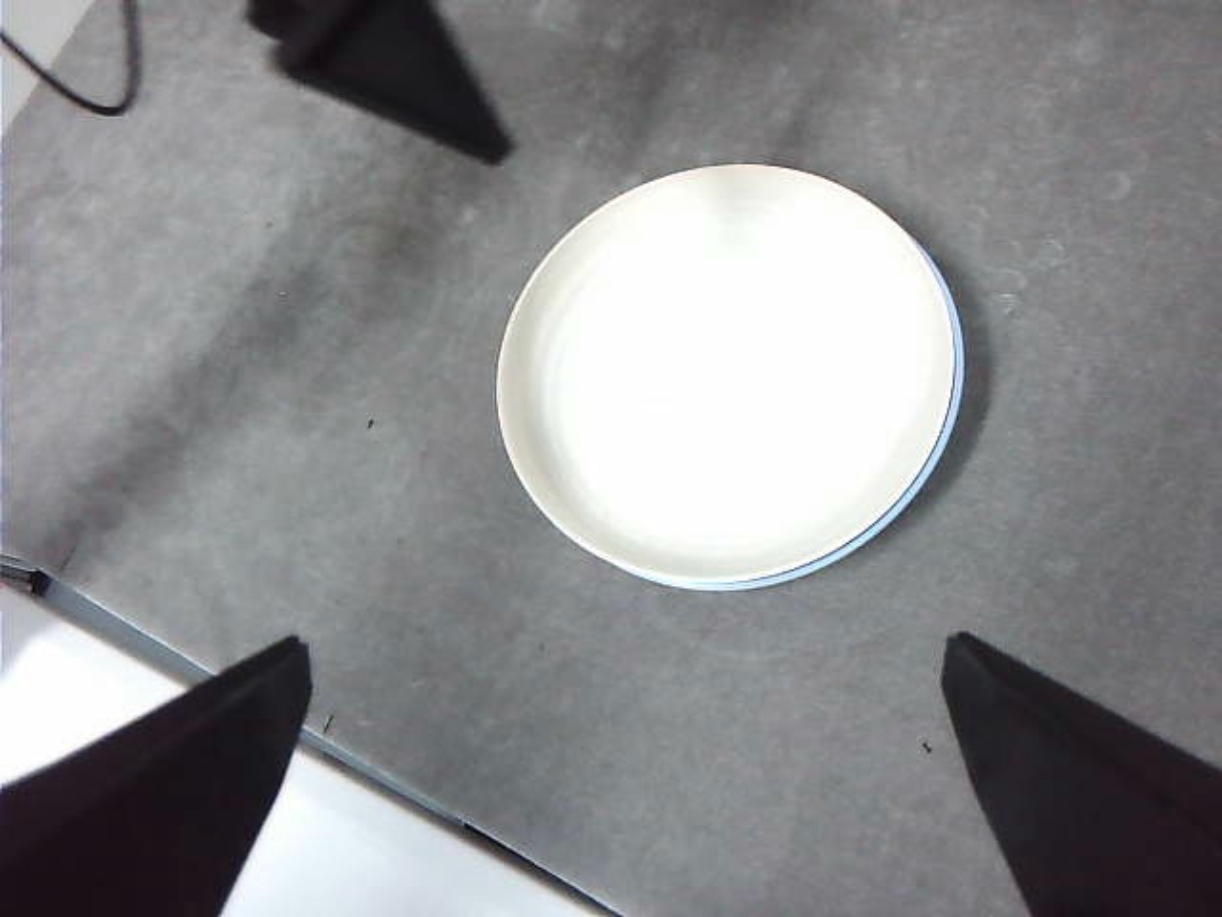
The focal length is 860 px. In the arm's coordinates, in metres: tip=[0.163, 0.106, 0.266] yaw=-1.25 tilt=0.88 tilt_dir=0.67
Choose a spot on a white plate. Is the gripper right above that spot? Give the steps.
White plate: pixel (732, 367)
Going straight down, the gripper lands at: (867, 791)
Gap right in the image ≈ -0.040 m
Gap up in the image ≈ 0.187 m
Image right, in the arm's axes = (cos(yaw), sin(yaw)) = (cos(-1.25), sin(-1.25)) = (0.315, -0.949)
Image up, in the arm's axes = (-sin(yaw), cos(yaw)) = (0.949, 0.315)
Move = gap right · image right + gap up · image up = -0.040 · (0.315, -0.949) + 0.187 · (0.949, 0.315) = (0.165, 0.097) m
New position = tip + move = (0.163, 0.106) + (0.165, 0.097) = (0.328, 0.203) m
Distance to move = √(0.165² + 0.097²) = 0.191 m
Lined up (within 0.02 m)? 0.191 ≥ 0.02, so no
